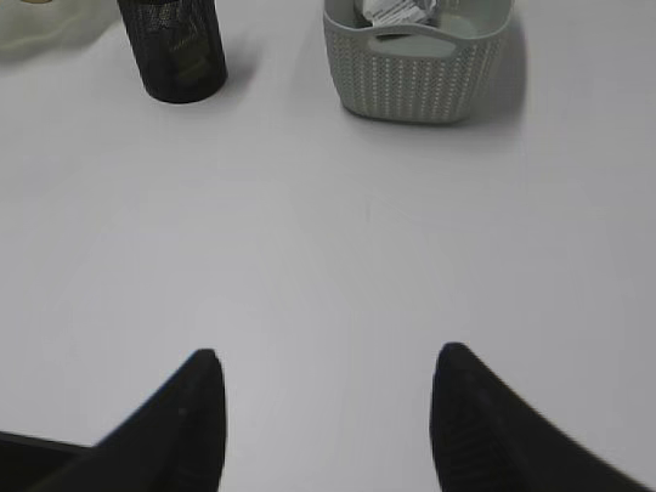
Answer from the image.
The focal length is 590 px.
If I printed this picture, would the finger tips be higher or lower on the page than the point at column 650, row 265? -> lower
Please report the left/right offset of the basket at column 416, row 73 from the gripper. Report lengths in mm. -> 73 millimetres to the right
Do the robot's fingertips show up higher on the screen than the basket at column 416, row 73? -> no
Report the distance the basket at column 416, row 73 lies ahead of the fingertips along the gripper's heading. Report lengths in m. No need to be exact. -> 0.38 metres
